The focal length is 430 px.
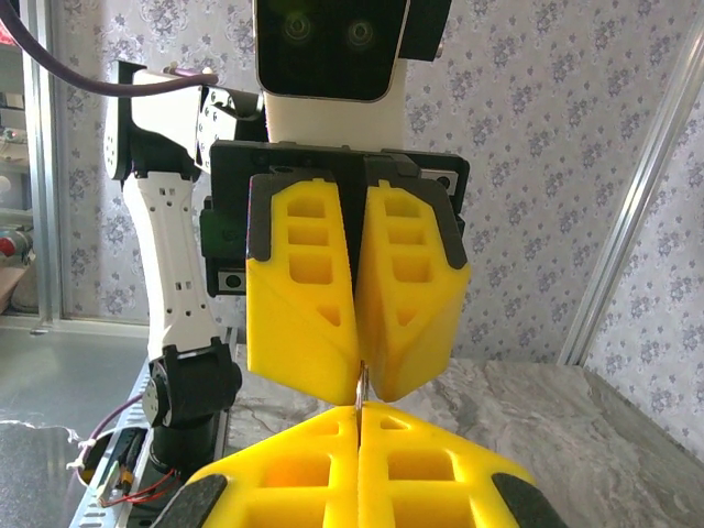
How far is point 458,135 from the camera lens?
0.742m

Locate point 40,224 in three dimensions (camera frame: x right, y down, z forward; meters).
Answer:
(-0.478, -0.060, 0.648)

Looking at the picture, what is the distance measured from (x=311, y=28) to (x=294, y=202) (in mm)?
52

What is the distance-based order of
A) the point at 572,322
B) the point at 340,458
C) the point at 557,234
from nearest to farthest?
the point at 340,458
the point at 557,234
the point at 572,322

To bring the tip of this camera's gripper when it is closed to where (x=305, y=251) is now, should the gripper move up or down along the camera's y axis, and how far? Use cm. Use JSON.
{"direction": "up", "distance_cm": 3.9}

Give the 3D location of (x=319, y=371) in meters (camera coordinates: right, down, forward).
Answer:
(-0.008, 0.024, 0.096)

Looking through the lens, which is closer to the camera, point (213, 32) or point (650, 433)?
point (213, 32)

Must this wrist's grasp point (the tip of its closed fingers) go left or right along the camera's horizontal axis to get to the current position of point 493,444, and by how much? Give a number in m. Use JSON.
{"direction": "right", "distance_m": 0.200}

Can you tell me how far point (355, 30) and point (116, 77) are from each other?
0.391 metres

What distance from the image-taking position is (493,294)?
2.855ft

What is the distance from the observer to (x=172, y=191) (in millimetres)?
462

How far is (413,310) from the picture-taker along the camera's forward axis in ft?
0.332

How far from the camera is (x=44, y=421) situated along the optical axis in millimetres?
501

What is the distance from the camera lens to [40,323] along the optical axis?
67.7 centimetres

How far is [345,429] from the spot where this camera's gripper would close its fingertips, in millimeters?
15

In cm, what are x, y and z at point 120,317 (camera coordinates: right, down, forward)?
(-40.6, 9.2, 74.3)

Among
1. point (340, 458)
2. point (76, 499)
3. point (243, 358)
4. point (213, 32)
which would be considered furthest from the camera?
point (243, 358)

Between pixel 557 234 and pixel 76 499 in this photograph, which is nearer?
pixel 76 499

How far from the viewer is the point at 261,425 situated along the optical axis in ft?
1.856

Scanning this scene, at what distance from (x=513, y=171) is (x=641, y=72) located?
0.286 metres

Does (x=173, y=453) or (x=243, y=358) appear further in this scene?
(x=243, y=358)

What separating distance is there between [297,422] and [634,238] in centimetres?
74.0

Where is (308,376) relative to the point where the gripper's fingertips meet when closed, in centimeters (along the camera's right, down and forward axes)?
(-1.1, -1.0, 0.6)

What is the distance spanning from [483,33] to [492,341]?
589mm

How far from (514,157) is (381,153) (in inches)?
27.45

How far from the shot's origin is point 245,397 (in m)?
0.612

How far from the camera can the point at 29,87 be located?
0.581 meters
